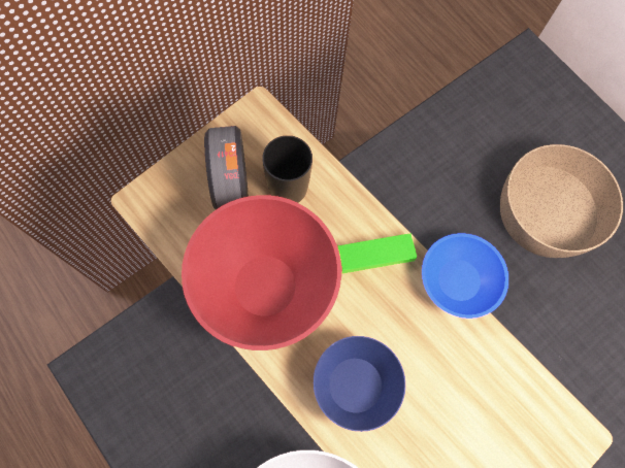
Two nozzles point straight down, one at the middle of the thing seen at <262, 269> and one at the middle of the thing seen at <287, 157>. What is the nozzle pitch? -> Around 11cm.
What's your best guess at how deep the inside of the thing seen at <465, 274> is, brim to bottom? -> Around 2cm.
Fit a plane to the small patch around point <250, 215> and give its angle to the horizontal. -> Around 65 deg.
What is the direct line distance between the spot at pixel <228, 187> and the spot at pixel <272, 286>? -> Around 11cm.
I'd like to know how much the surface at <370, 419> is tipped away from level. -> Around 66 deg.
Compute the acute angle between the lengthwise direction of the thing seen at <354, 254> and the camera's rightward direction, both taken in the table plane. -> Around 11 deg.
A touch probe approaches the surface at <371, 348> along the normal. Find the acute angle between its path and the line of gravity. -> Around 67 deg.
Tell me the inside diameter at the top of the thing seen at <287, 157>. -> Around 5cm.
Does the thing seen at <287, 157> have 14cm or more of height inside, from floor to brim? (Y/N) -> N.
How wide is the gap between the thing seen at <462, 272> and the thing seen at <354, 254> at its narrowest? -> Around 1cm.
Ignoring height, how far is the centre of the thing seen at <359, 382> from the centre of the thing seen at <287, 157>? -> Around 22cm.
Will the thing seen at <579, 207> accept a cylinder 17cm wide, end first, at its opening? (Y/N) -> N.
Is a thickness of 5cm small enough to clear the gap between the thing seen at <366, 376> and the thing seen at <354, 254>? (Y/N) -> Y.
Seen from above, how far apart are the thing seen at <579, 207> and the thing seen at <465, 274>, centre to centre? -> Around 13cm.
